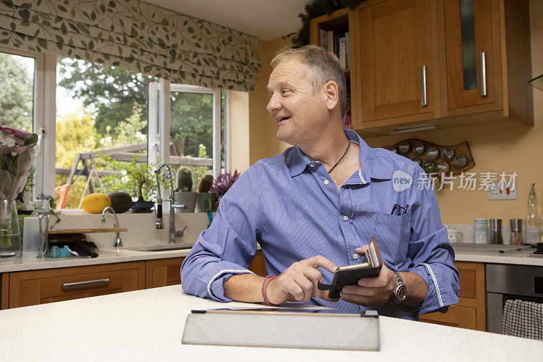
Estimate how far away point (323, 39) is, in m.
3.455
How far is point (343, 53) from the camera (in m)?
3.426
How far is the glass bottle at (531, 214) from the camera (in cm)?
277.3
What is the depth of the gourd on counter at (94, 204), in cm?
305.5
